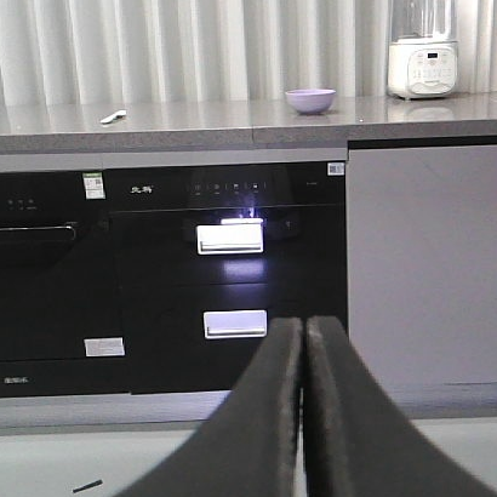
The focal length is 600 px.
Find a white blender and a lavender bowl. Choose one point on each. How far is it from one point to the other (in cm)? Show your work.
White blender: pixel (422, 36), depth ≈ 185.5 cm
Lavender bowl: pixel (312, 98), depth ≈ 155.3 cm
Gap across the image ≈ 42.0 cm
Depth gap = 185.5 - 155.3 = 30.2 cm
Distance = √(gap across the image² + depth gap²) = √(42.0² + 30.2²) = 51.7 cm
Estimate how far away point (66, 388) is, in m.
1.64
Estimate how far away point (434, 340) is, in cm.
160.6
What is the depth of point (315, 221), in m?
1.50
